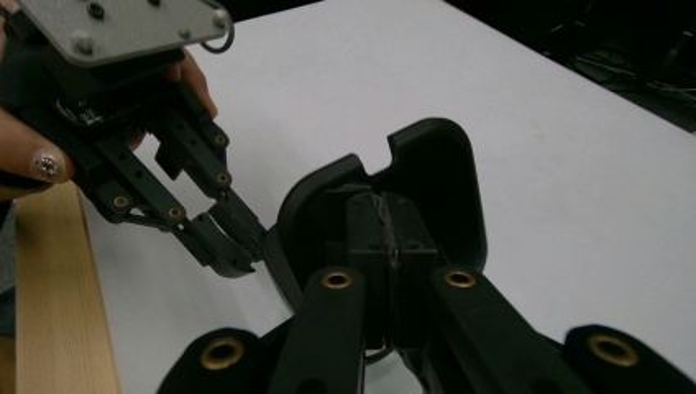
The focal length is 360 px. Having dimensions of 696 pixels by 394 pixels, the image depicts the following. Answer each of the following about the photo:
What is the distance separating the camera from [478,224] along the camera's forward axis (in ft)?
0.517

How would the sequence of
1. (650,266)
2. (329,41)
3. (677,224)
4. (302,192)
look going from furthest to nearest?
(329,41), (677,224), (650,266), (302,192)

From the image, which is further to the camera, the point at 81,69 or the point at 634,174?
the point at 634,174

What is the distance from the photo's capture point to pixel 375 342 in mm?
80

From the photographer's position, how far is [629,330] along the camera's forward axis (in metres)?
0.225

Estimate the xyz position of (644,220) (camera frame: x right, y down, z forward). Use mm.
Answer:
(234, 19, 279)

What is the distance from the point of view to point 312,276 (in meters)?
0.073

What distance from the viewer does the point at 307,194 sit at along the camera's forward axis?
13.2 centimetres

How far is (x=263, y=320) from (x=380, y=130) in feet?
0.656

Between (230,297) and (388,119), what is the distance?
0.218 m

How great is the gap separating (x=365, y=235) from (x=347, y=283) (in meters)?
0.017

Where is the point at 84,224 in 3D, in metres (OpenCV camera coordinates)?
(-0.200, 0.021, 0.269)

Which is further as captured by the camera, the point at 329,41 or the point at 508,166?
the point at 329,41

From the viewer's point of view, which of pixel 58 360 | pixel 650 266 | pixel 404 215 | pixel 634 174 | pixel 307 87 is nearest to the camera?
pixel 404 215

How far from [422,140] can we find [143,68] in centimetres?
12.0

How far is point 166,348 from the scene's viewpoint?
21.5 centimetres

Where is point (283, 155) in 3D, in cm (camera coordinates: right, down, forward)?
(-5.7, -3.7, 31.8)

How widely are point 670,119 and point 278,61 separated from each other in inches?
66.81

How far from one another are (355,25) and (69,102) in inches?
15.39

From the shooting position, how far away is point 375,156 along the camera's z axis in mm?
318

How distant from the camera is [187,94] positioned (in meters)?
0.181

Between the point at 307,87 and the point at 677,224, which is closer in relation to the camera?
the point at 677,224

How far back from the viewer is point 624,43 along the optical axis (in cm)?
168.5
